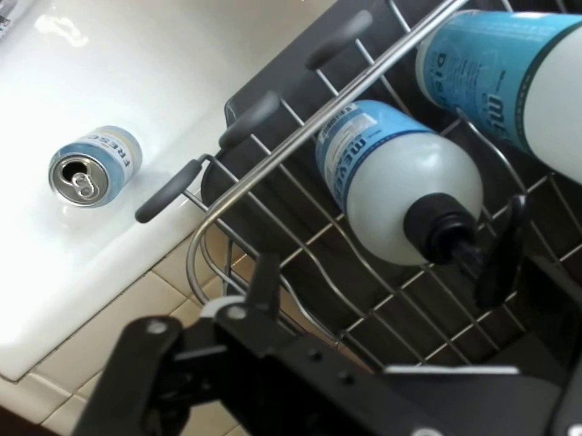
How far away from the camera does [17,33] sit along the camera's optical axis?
0.479m

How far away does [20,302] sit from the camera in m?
0.438

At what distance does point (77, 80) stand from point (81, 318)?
26.6 centimetres

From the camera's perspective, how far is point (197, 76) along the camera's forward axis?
1.702 ft

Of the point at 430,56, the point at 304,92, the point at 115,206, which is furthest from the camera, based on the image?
the point at 115,206

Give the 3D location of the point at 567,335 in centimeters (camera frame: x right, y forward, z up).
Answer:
(8.0, 12.4, -3.4)

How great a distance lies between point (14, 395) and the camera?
1.410 ft

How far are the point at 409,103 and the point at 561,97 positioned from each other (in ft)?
0.512

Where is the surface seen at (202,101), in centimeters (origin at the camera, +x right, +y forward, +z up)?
(-10.3, 52.8, 13.7)

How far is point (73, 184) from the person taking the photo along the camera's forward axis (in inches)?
17.07

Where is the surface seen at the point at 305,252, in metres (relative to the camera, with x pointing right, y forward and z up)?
(0.012, 0.352, -0.028)

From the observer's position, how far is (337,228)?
1.130ft

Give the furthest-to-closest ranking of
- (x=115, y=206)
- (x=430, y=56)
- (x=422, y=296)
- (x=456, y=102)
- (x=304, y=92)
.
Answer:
(x=115, y=206) > (x=422, y=296) > (x=304, y=92) > (x=430, y=56) > (x=456, y=102)

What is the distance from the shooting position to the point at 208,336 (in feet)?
0.376

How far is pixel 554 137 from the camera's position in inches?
6.68

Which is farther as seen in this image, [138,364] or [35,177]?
[35,177]

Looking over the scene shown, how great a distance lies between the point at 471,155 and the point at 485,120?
0.395 ft

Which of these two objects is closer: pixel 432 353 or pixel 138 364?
pixel 138 364

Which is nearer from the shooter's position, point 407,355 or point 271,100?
point 271,100

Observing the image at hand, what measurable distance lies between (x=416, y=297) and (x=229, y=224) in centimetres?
17.6

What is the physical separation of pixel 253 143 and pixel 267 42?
24.9cm

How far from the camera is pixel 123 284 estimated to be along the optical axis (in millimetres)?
399

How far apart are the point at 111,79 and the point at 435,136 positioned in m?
0.421
